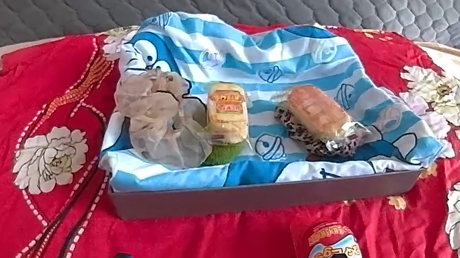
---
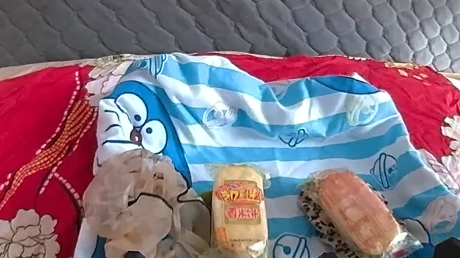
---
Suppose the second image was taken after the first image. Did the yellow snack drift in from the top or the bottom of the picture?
the top
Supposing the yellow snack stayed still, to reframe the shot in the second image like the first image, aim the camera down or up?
down
